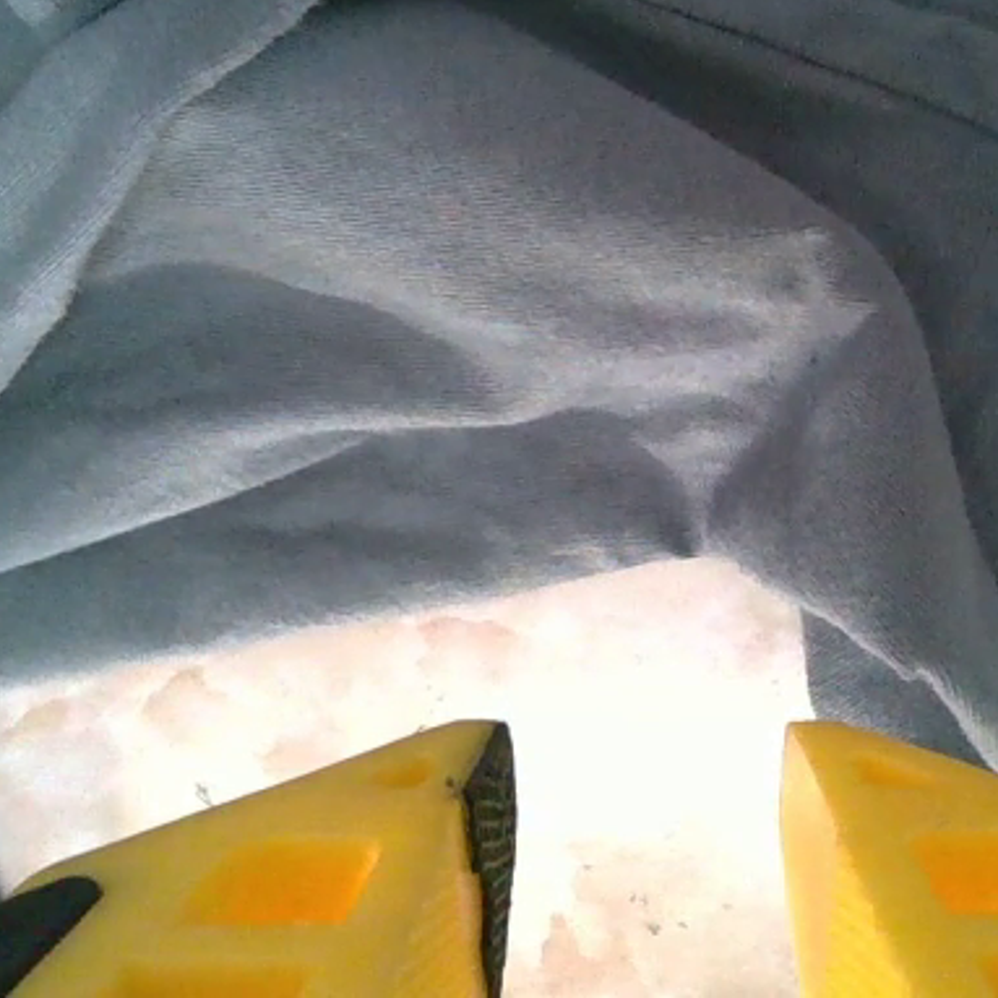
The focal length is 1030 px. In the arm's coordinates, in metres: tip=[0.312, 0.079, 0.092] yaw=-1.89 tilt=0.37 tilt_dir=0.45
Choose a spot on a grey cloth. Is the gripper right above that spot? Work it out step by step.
Grey cloth: at (478, 248)
Where the gripper would land: (758, 534)
Offset right in the image ≈ -0.042 m
Offset up in the image ≈ 0.043 m
Image right, in the arm's axes = (cos(yaw), sin(yaw)) = (cos(-1.89), sin(-1.89)) = (-0.314, -0.949)
Image up, in the arm's axes = (-sin(yaw), cos(yaw)) = (0.949, -0.314)
Move = offset right · image right + offset up · image up = -0.042 · (-0.314, -0.949) + 0.043 · (0.949, -0.314) = (0.054, 0.026) m
Goal = tip + move = (0.312, 0.079) + (0.054, 0.026) = (0.366, 0.105) m
Distance to move = √(0.054² + 0.026²) = 0.060 m
Lined up (within 0.02 m)? 0.060 ≥ 0.02, so no
